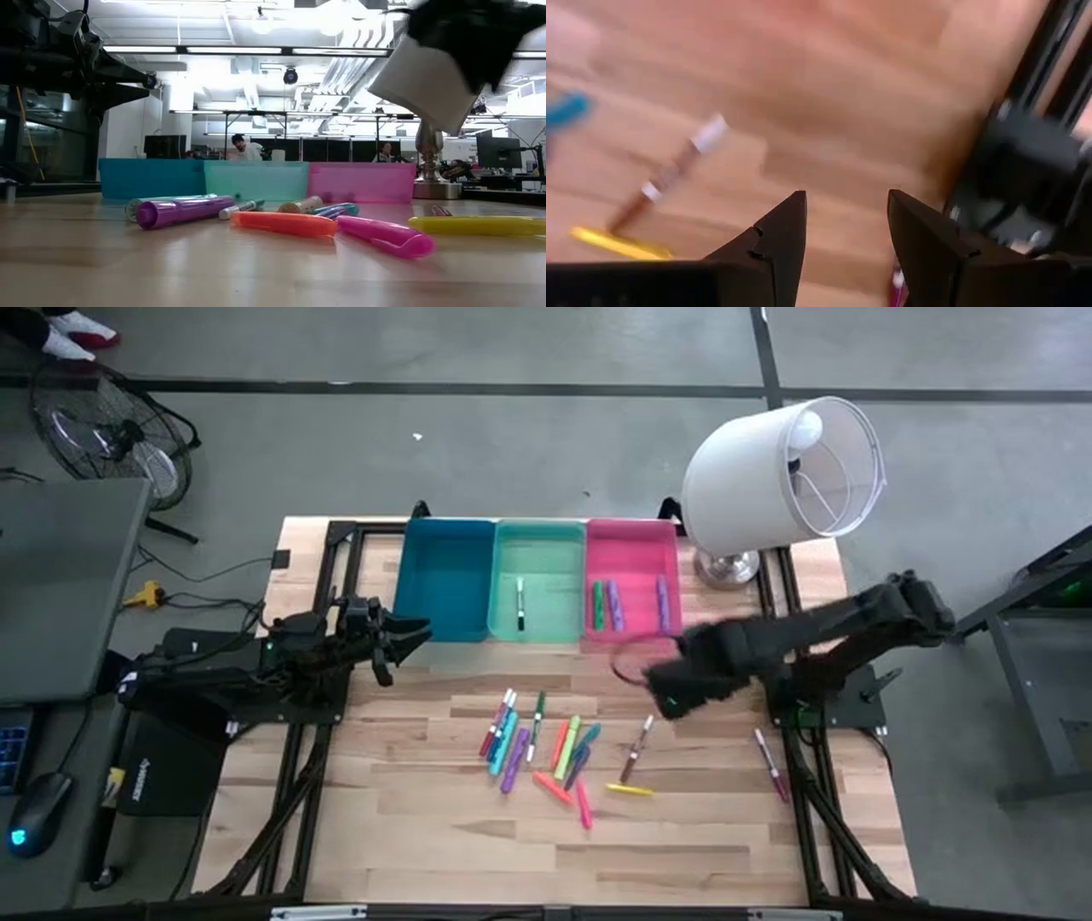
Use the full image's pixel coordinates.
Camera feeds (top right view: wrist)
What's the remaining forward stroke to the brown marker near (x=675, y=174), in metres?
0.117 m
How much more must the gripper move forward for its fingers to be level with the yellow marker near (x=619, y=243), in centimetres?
9.9 cm
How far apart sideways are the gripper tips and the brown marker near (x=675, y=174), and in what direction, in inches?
5.4 in left
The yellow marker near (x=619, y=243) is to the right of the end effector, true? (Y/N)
N
